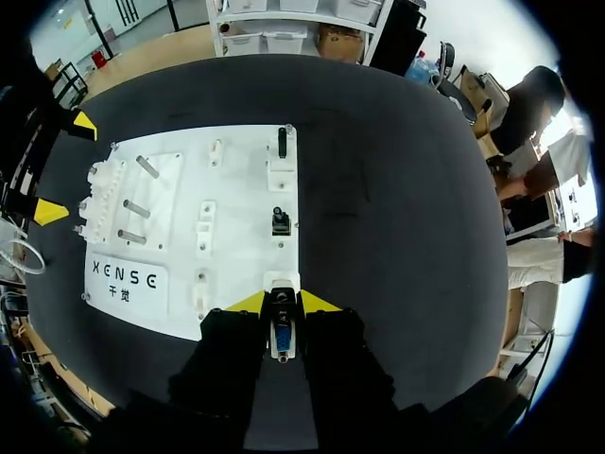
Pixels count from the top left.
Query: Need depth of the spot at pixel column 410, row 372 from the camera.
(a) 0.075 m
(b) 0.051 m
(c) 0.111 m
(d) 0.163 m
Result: (d) 0.163 m
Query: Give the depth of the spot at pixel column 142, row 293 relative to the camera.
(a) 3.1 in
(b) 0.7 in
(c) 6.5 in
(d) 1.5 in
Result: (c) 6.5 in
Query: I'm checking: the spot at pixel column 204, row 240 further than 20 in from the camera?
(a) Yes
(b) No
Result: (b) No
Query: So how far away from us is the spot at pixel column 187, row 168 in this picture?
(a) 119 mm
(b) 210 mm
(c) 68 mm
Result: (b) 210 mm
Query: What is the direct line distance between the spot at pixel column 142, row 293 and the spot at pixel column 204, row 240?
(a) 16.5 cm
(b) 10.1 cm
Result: (b) 10.1 cm
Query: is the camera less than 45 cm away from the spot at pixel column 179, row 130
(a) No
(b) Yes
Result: (b) Yes
